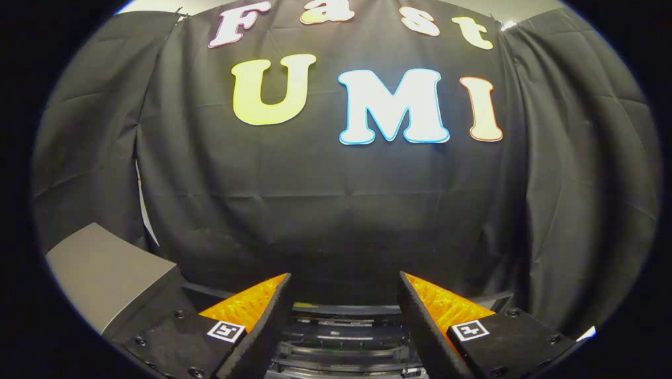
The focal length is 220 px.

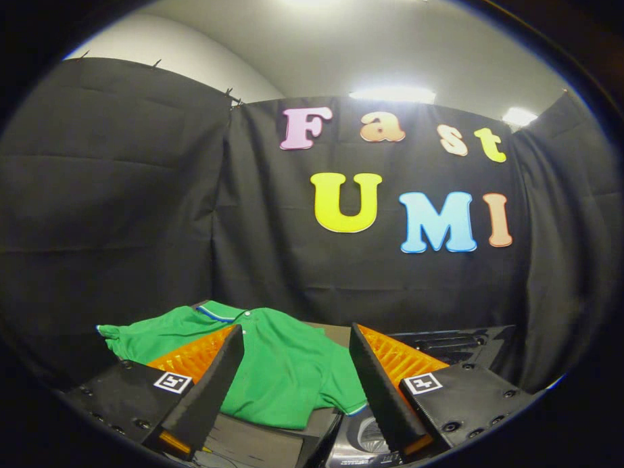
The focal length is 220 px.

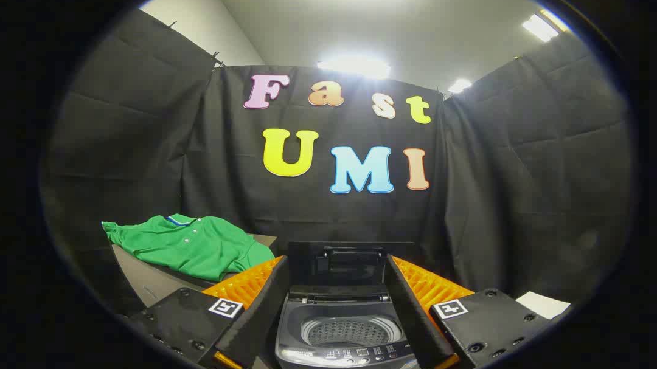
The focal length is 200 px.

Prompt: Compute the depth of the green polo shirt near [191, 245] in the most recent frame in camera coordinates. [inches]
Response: about 12.1 inches

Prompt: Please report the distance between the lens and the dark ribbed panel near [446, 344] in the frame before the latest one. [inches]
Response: about 12.7 inches

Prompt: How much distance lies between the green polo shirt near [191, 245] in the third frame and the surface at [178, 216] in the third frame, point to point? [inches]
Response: about 7.4 inches

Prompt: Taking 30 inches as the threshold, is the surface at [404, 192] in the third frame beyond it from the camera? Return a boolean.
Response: true

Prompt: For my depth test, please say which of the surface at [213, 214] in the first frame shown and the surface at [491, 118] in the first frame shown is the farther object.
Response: the surface at [213, 214] in the first frame shown

